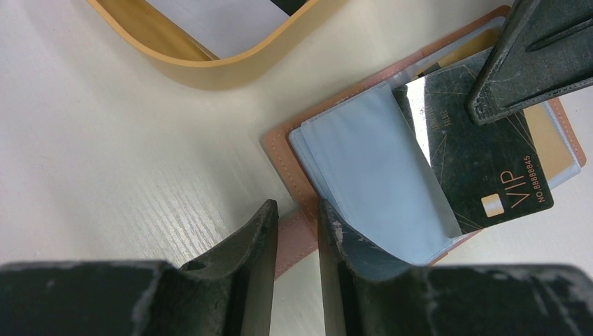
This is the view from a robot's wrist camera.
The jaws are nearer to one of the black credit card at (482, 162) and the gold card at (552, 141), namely the black credit card.
